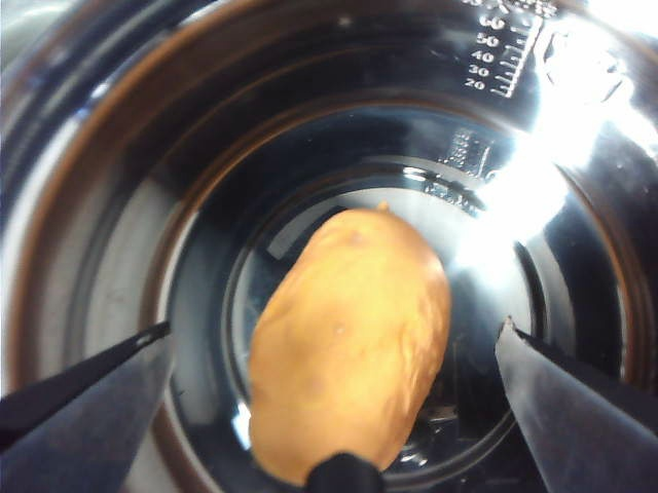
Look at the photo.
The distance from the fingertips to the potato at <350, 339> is 4 millimeters.
